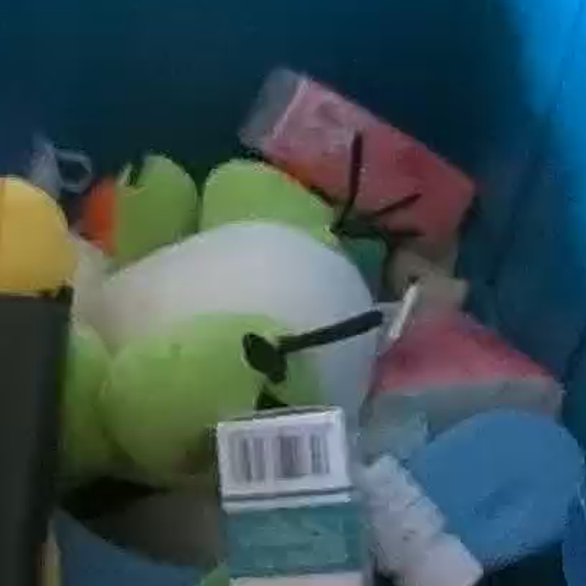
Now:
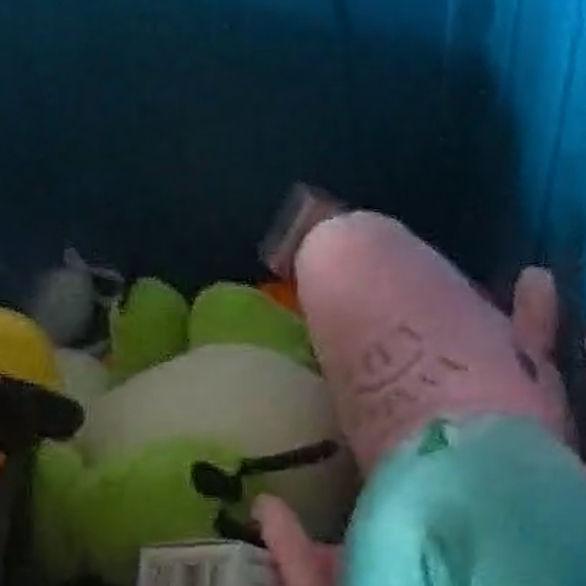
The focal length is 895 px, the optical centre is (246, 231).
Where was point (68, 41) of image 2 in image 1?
out of view
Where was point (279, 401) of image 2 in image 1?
[320, 276]
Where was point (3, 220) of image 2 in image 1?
out of view
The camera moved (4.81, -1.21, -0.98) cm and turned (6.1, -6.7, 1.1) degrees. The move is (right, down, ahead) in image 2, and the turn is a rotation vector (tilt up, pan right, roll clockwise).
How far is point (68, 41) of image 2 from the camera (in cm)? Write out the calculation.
In image 1: out of view, so can't triangulate
Depth by eye ~ 48.1 cm
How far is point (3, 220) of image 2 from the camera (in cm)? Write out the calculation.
In image 1: out of view, so can't triangulate
Depth by eye ~ 55.2 cm
